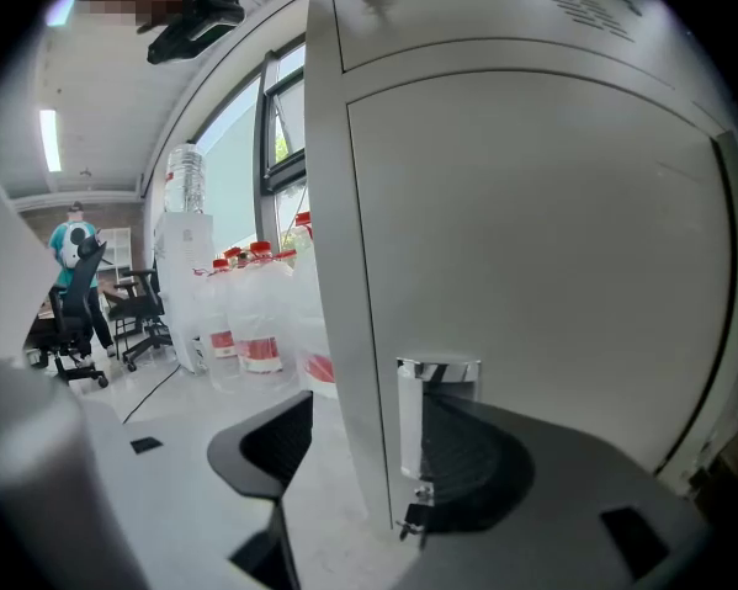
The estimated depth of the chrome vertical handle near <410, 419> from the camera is 0.089 metres.
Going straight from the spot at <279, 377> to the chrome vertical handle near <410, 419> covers 0.462 metres.
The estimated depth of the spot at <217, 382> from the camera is 0.580 metres.
